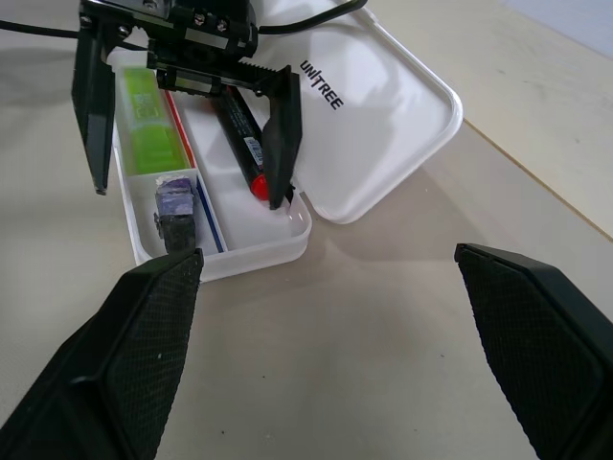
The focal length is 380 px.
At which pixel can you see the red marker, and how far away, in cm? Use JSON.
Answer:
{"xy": [238, 126], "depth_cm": 22.2}

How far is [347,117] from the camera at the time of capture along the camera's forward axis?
199mm

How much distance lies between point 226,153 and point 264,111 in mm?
36

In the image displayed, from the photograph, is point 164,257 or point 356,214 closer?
point 164,257

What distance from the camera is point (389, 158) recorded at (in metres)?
0.176

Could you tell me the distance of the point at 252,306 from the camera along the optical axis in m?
0.174

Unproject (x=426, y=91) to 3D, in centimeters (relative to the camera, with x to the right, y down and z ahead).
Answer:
(5.7, -6.3, 17.0)

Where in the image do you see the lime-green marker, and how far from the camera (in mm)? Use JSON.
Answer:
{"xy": [144, 102], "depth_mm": 227}

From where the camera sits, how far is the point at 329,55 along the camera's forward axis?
8.49 inches

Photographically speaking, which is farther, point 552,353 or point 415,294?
point 415,294

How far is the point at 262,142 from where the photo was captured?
0.683 feet

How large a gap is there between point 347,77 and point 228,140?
0.077m

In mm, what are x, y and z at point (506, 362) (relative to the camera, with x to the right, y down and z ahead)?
(43, 28, 78)

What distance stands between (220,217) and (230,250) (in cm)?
2.3

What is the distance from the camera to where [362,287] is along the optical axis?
19.4cm

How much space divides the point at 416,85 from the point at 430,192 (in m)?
0.092

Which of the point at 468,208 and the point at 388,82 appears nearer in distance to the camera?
the point at 388,82

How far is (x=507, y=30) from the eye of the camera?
527 mm

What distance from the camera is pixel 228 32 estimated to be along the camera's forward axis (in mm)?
174
